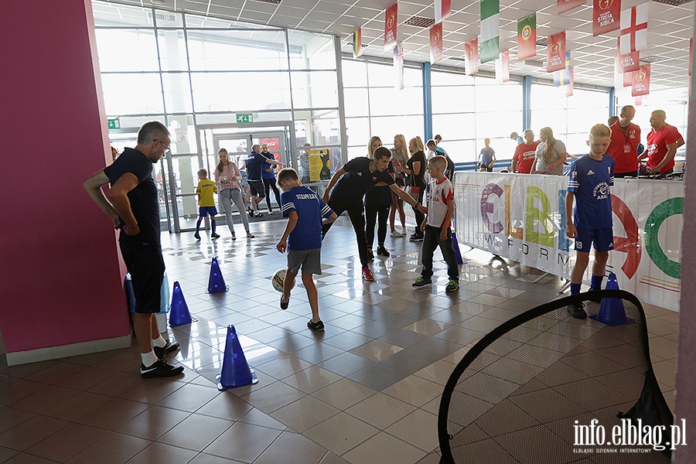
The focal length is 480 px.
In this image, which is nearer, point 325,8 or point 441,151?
point 441,151

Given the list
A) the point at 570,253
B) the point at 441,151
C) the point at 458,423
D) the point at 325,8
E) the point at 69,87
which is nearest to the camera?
the point at 458,423

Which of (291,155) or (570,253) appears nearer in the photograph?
(570,253)

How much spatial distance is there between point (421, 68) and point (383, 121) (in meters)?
2.79

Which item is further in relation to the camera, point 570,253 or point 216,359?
point 570,253

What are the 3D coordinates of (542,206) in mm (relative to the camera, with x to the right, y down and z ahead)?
(2330, -301, 5762)

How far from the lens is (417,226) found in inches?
357

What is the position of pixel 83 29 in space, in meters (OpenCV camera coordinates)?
(-2.27, -1.74, 4.14)

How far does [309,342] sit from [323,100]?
37.5 feet

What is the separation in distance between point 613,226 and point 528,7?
27.9ft

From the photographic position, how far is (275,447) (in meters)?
2.74

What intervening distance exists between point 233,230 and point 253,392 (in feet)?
24.3

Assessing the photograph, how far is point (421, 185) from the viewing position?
8484 millimetres

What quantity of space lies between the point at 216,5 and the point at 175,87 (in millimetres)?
2487

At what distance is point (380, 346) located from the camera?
4.14 metres

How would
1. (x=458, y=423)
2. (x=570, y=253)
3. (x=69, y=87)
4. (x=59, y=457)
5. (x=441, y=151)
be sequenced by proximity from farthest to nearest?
1. (x=441, y=151)
2. (x=570, y=253)
3. (x=69, y=87)
4. (x=59, y=457)
5. (x=458, y=423)

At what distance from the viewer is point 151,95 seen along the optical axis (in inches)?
519

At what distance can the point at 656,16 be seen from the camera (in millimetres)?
12156

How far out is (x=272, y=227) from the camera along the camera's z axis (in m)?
11.8

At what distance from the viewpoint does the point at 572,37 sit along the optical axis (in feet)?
46.8

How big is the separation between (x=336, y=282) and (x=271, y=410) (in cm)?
325

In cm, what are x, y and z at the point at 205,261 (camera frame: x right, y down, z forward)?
(-245, 51, 827)

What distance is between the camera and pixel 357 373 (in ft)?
11.9
